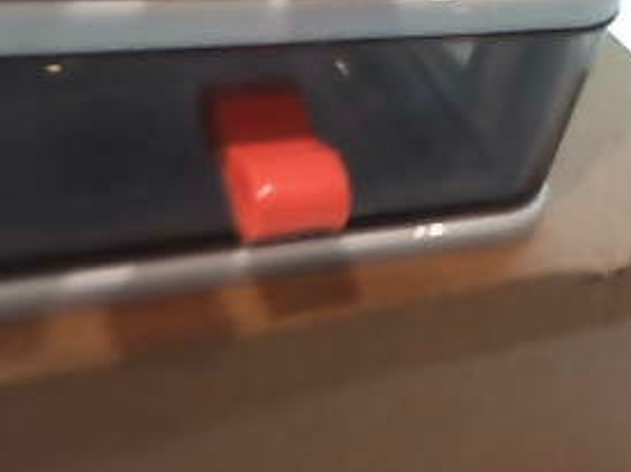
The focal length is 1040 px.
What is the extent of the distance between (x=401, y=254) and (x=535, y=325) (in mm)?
34

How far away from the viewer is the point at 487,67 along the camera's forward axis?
6.95 inches

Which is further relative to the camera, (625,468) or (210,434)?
(625,468)

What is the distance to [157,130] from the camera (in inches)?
6.24

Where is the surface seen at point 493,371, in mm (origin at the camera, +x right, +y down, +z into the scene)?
(36, 27, 209)

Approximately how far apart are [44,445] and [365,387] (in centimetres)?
5.7

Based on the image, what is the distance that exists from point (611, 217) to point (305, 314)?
7.2cm

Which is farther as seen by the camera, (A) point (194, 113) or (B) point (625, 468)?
(B) point (625, 468)

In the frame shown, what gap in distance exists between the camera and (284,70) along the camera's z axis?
0.162 metres

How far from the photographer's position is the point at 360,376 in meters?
0.193

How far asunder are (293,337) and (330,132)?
3.6 centimetres

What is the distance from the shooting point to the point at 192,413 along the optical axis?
0.183 metres

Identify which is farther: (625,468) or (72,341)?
(625,468)

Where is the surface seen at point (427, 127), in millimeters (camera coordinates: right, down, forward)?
(20, -19, 181)

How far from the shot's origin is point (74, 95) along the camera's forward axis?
14.9 cm

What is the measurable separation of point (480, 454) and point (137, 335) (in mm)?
92

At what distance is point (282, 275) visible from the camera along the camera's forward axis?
0.182 metres

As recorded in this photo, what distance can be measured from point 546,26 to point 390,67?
2.8 cm

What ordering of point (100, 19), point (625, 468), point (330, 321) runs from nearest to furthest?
point (100, 19) < point (330, 321) < point (625, 468)

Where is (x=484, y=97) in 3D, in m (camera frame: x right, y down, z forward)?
(0.030, -0.024, 0.182)

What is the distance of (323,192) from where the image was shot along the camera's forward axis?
15.1 centimetres

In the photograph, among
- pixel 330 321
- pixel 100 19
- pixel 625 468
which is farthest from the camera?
pixel 625 468

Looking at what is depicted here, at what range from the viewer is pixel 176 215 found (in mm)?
171
